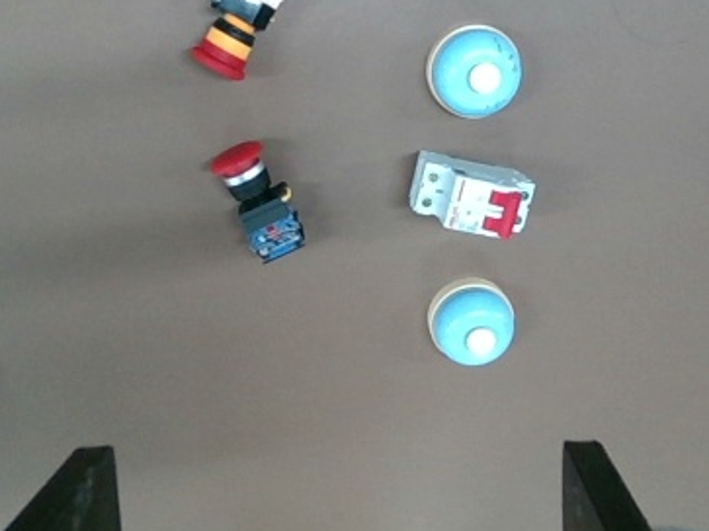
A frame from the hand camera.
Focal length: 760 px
Tell me which way, left or right, the TCP should go for the white breaker located at (473, 198). Tell me briefly.

Right, as far as I can tell.

How far is it, along the gripper's heading, from the fingertips to the white breaker located at (473, 198)? Tell me briefly.

32.4 centimeters from the fingertips.

